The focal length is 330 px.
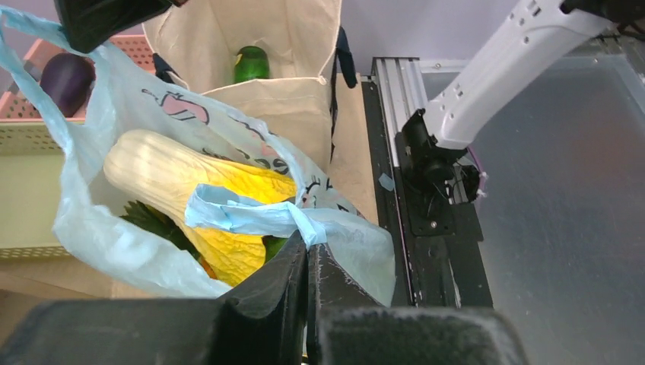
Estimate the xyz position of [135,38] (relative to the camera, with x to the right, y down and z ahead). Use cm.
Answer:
(-37.2, -28.5, 62.6)

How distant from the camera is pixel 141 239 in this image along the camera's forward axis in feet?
0.736

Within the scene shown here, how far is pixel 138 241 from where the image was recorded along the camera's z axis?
223 millimetres

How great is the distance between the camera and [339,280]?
0.090 meters

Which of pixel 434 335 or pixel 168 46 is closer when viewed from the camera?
pixel 434 335

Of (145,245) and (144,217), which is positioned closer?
(145,245)

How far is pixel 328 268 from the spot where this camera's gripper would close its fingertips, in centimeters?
5.1

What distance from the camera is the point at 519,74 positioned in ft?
1.071

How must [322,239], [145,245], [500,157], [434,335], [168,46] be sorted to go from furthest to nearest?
[500,157] > [168,46] > [145,245] > [322,239] > [434,335]

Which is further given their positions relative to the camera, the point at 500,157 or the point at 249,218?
the point at 500,157

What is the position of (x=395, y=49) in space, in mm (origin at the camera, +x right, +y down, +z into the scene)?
(142, -286, 683)

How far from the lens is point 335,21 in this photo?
1.401 ft

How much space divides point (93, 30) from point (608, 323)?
67.4 cm

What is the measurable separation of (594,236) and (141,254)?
62.8cm

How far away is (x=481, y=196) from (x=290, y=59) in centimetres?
44.3

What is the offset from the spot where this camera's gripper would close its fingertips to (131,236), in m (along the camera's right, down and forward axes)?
(-0.128, 0.011, 0.076)

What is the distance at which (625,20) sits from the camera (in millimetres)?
258

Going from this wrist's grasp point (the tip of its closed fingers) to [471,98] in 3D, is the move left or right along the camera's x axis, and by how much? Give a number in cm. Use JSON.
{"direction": "right", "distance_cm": 17.1}

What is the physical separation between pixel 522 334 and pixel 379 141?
374 mm

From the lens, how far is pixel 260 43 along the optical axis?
63.3cm

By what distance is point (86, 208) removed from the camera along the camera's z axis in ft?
0.784

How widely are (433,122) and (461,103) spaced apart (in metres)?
0.050

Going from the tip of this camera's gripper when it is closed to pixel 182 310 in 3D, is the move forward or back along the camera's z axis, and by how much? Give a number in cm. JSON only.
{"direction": "back", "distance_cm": 11.5}

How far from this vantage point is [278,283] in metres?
0.087

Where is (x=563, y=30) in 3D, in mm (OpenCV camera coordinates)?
(205, -134, 280)

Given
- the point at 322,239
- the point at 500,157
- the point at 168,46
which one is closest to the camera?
the point at 322,239

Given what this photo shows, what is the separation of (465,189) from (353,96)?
284 millimetres
